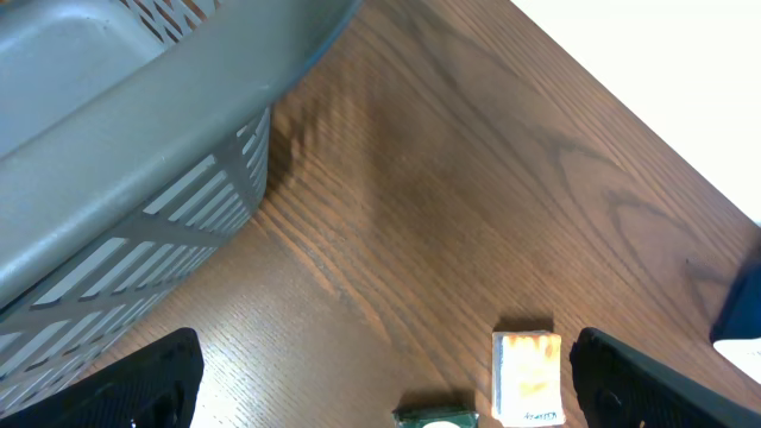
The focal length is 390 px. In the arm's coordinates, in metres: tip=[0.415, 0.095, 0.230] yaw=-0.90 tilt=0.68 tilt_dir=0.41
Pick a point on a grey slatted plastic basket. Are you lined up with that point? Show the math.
Grey slatted plastic basket: pixel (136, 112)
Where the gripper would land if lowered straight down: (322, 308)
Offset right in the picture ≈ -0.055 m
Offset up in the picture ≈ 0.051 m
Picture right, in the arm's axes = (cos(yaw), sin(yaw)) = (cos(-0.90), sin(-0.90)) = (0.622, -0.783)
Picture up, in the arm's axes = (-sin(yaw), cos(yaw)) = (0.783, 0.622)
Move = offset right × picture right + offset up × picture up = -0.055 × (0.622, -0.783) + 0.051 × (0.783, 0.622) = (0.006, 0.075) m
New position = tip + move = (0.415, 0.095) + (0.006, 0.075) = (0.421, 0.170) m
Length of the move = √(0.006² + 0.075²) = 0.075 m
Lined up (within 0.02 m)? 0.075 ≥ 0.02, so no
